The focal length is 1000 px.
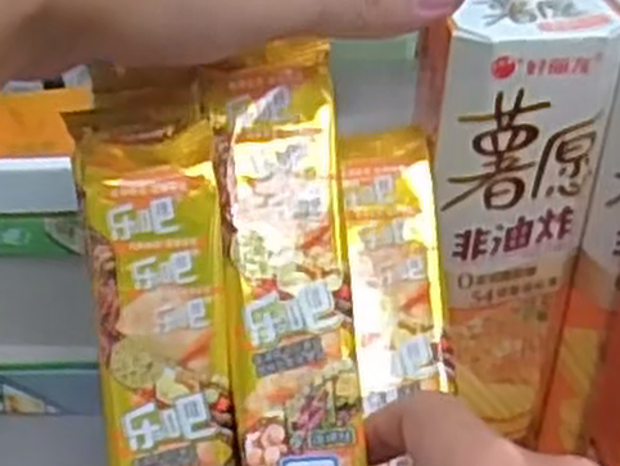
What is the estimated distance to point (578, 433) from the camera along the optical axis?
45.3 centimetres

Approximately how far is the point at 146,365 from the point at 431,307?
4.54 inches

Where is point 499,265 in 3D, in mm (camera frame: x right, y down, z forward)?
(74, 13, 410)

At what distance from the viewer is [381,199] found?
1.267ft

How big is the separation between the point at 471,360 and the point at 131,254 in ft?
0.611

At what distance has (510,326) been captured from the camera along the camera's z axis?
426 mm

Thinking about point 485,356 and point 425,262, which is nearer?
point 425,262

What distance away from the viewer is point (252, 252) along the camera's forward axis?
319mm

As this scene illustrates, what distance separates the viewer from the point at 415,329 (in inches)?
14.53

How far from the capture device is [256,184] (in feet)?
1.058

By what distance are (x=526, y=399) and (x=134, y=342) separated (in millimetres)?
203

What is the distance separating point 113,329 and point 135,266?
0.021m

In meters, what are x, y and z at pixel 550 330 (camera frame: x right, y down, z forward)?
(0.101, 0.042, 0.443)

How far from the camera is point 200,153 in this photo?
318 millimetres

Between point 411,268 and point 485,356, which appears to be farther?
point 485,356

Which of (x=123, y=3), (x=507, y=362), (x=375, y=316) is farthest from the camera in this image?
(x=507, y=362)

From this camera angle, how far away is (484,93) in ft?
1.224

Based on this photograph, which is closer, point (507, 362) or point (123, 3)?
point (123, 3)

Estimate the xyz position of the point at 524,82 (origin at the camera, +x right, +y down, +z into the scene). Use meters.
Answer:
(0.073, -0.051, 0.372)

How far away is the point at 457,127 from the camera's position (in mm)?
382

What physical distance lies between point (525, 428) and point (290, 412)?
17.7 cm

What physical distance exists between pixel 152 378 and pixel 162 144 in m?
0.074

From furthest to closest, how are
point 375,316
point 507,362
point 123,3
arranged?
1. point 507,362
2. point 375,316
3. point 123,3
